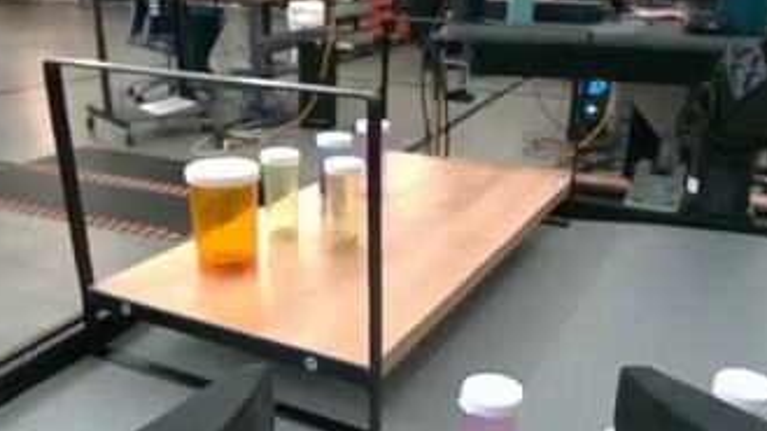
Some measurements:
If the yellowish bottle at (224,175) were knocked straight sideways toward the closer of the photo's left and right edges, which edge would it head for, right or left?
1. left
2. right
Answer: 1
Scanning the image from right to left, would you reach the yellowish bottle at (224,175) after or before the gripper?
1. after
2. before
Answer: 1
